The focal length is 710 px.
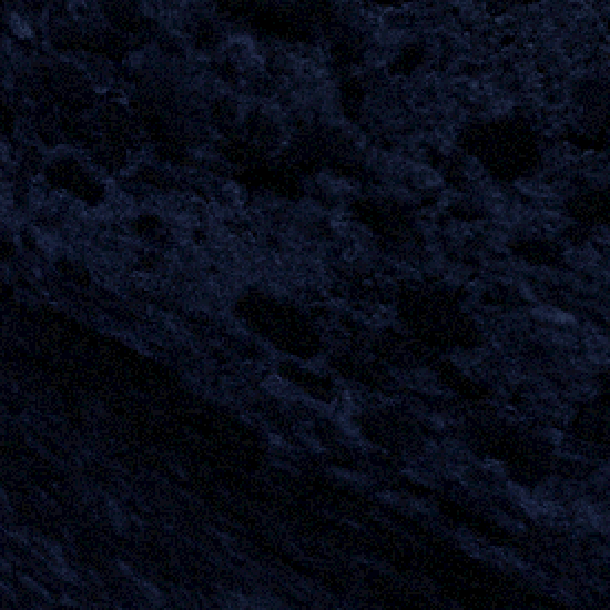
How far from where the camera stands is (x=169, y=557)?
2.85m

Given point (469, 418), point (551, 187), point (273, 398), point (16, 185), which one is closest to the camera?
point (551, 187)

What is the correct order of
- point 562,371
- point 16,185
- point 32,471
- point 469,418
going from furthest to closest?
1. point 32,471
2. point 16,185
3. point 469,418
4. point 562,371

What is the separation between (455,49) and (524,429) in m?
0.98

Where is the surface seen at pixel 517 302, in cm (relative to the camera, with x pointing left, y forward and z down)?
(-53, 184, 0)

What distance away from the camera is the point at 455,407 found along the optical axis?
2.01 meters

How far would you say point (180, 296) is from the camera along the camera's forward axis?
7.74ft

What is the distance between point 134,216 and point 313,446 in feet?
3.17

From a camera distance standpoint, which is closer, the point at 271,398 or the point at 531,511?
the point at 531,511

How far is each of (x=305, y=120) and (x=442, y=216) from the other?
1.49ft

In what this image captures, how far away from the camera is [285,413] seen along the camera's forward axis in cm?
231

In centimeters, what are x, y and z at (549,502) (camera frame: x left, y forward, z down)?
(-66, 197, 55)

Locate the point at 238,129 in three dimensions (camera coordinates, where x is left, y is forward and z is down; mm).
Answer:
(198, 2052, -496)

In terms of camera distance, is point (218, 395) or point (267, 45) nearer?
point (267, 45)

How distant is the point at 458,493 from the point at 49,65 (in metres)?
1.87

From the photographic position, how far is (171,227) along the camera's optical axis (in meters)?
2.28

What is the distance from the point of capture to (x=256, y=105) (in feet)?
6.57

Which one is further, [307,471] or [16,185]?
[16,185]

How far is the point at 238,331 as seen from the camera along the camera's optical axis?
7.52 ft

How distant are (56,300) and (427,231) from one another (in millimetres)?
1498

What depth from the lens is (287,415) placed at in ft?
7.58

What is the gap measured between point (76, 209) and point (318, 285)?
0.96 metres

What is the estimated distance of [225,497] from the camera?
102 inches
